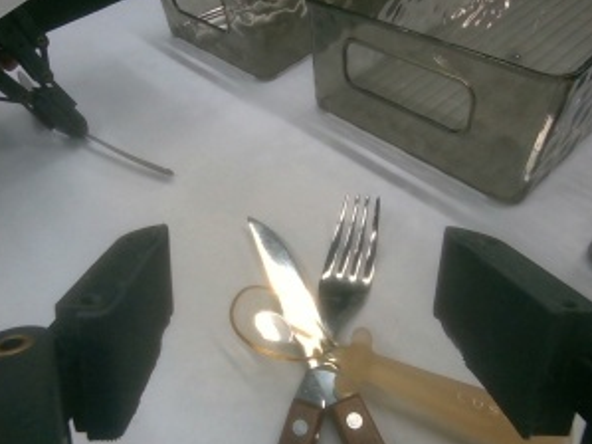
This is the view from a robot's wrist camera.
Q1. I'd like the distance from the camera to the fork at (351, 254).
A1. 22.3 cm.

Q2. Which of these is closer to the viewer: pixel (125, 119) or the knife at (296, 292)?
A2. The knife at (296, 292).

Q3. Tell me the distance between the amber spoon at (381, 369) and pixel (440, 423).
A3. 3.0 cm.

